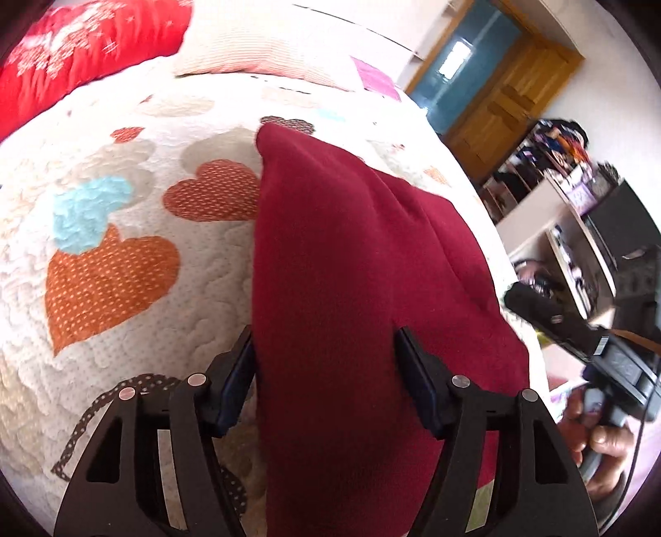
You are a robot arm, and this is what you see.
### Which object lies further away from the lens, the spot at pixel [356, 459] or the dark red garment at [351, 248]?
That would be the dark red garment at [351, 248].

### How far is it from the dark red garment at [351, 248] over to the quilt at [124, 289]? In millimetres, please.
They're about 143 mm apart.

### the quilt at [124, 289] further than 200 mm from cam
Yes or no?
No

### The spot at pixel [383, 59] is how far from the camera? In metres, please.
Around 1.438 m.

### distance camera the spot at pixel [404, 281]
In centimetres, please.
That's 13.9 cm.

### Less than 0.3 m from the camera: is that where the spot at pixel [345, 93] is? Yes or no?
No

